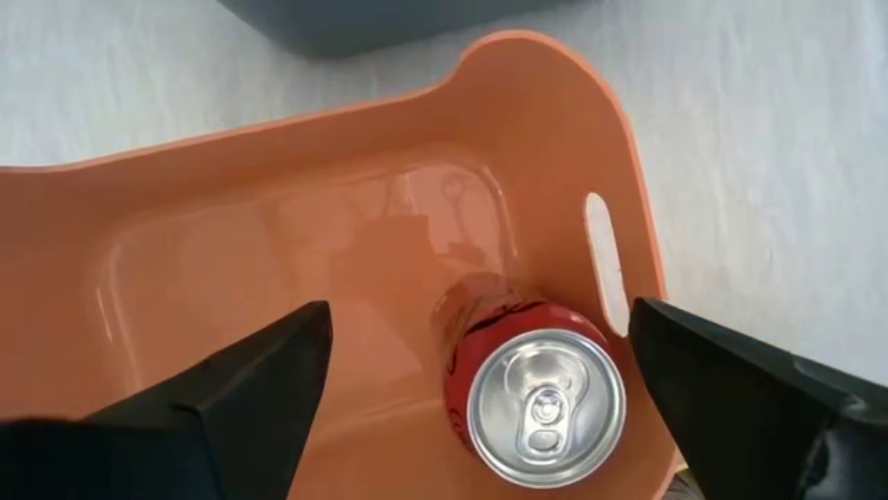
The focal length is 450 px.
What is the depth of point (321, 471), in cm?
25.7
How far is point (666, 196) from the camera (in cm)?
28.6
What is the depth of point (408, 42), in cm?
26.8
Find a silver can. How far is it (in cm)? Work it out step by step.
Location: (547, 393)
Edge pixels: (468, 408), (625, 408)
Size in pixels = 625 - 468 = 157 px
Actual size ≈ 5.5 cm
Depth = focal length · actual size / size in pixels = 450 · 5.5 / 157 = 15.8 cm
